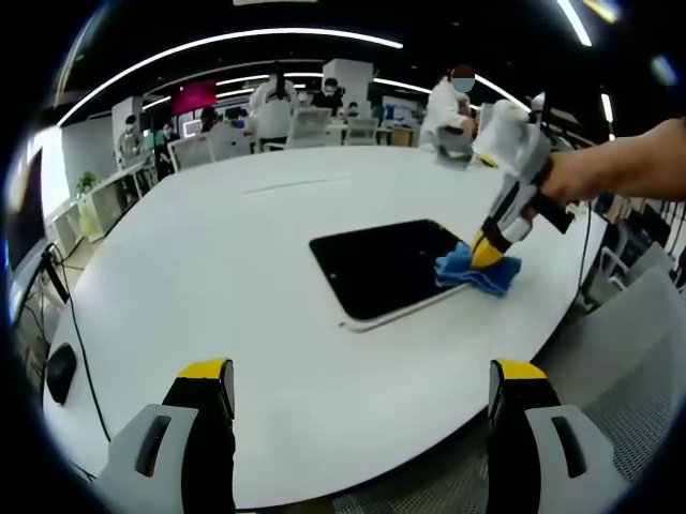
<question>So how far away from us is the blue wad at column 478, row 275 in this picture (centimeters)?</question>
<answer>I'd estimate 25.9 centimeters.</answer>
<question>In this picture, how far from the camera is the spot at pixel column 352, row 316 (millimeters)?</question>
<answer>I'd estimate 218 millimeters.</answer>
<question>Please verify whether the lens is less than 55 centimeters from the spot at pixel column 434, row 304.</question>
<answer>yes</answer>
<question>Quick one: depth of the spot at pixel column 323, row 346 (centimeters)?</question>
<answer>The depth is 19.4 centimeters.</answer>
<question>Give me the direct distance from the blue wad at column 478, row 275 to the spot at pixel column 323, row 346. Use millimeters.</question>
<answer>Looks like 205 millimeters.</answer>
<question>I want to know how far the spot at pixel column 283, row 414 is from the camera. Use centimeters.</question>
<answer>The camera is 13.9 centimeters from the spot at pixel column 283, row 414.</answer>
